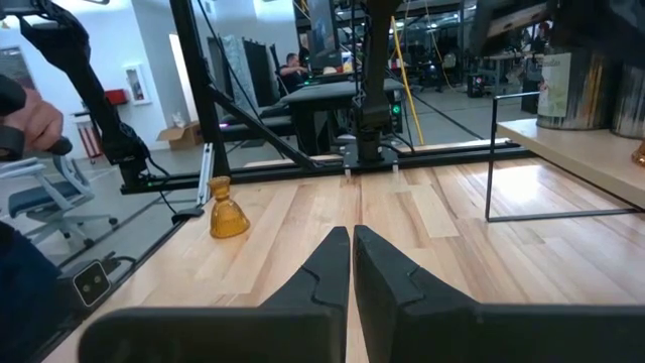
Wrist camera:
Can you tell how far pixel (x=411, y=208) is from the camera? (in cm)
55.5 cm from the camera.
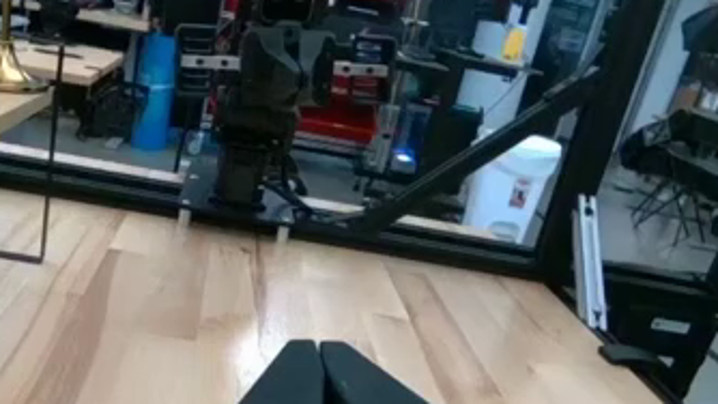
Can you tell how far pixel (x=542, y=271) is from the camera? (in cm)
83.1 cm from the camera.
